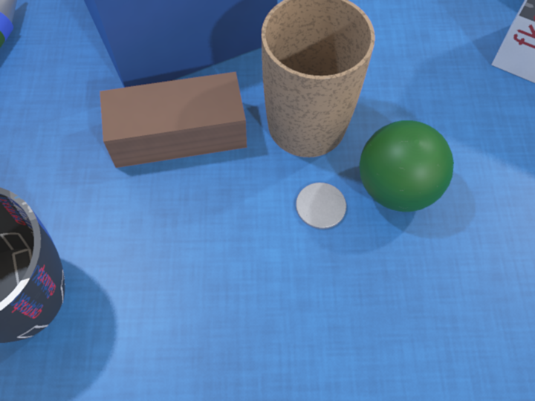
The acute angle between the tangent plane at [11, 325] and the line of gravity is 5 degrees.
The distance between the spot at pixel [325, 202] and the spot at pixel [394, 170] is 4.1 centimetres.
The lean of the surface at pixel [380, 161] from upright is 40 degrees.
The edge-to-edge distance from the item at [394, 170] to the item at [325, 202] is 1.1 centimetres.
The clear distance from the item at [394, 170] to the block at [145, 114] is 5.3 centimetres.
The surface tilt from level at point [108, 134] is 0 degrees.
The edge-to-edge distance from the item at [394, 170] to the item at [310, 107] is 1.3 centimetres.
